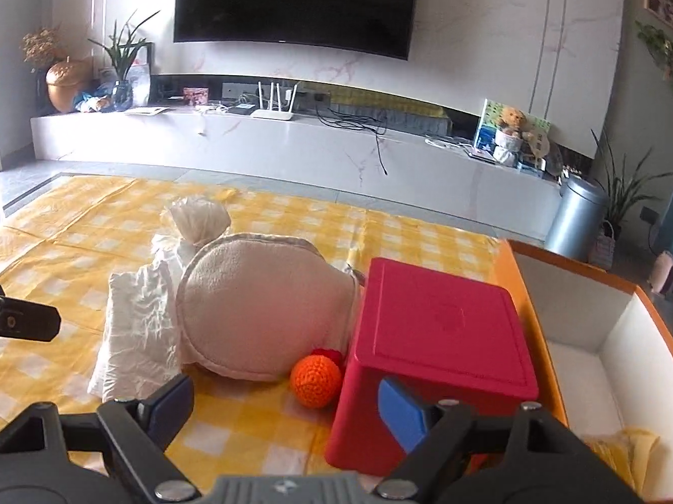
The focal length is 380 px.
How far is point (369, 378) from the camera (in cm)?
20.0
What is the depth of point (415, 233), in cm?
57.4
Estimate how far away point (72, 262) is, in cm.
44.3
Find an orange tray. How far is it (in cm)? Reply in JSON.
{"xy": [597, 325], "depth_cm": 35.7}
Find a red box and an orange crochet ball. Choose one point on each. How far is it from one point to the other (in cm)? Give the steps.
Red box: at (435, 334), depth ≈ 21.5 cm
Orange crochet ball: at (316, 381), depth ≈ 27.9 cm
Gap in the image plane ≈ 7.9 cm
Depth gap = 27.9 - 21.5 = 6.4 cm
Straight-line distance = √(gap in the image plane² + depth gap²) = √(7.9² + 6.4²) = 10.2 cm
